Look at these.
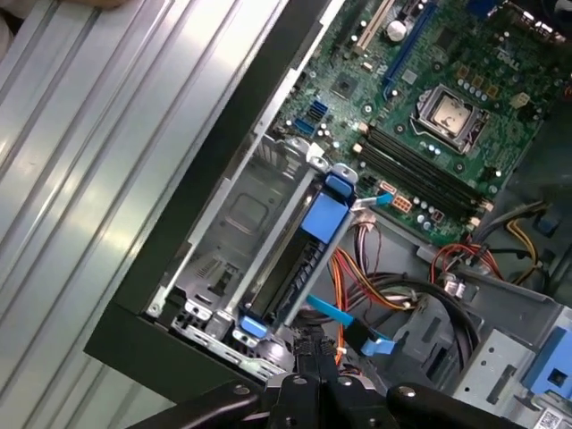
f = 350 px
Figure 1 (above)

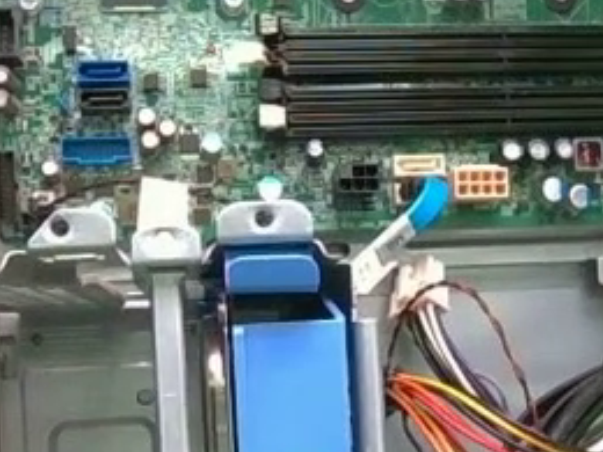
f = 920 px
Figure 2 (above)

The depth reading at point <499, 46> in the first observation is 369 mm.
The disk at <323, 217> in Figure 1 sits 227 mm from the camera.
